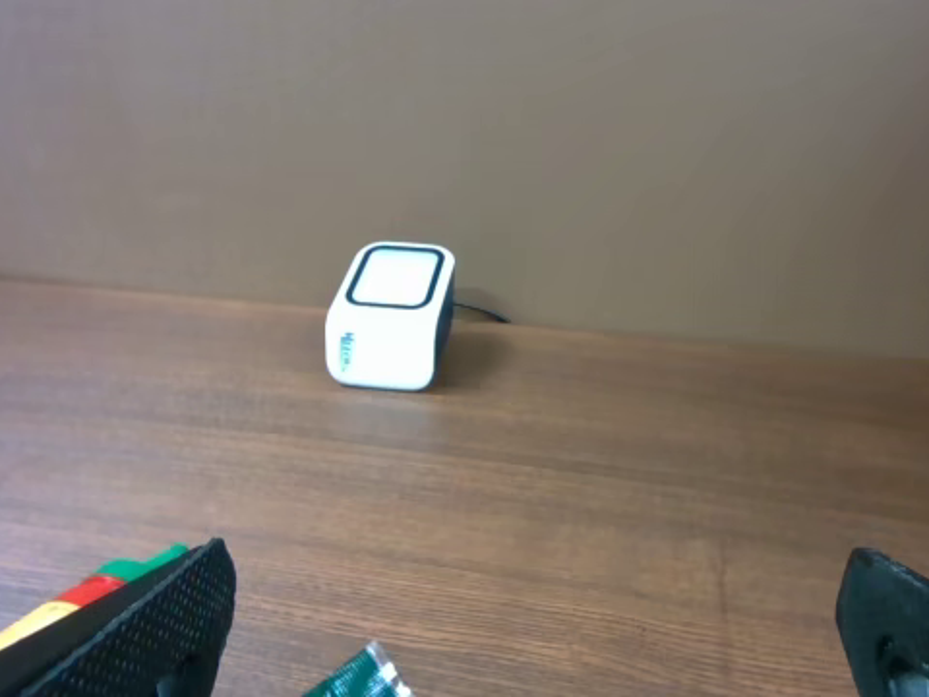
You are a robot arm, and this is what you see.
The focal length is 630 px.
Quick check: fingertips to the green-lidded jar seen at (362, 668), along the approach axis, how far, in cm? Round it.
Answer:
around 12 cm
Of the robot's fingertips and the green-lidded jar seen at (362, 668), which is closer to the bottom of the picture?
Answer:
the green-lidded jar seen at (362, 668)
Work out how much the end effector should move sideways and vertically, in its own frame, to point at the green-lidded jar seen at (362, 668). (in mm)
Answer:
left 78 mm, down 176 mm
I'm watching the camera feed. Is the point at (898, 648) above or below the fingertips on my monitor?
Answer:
below
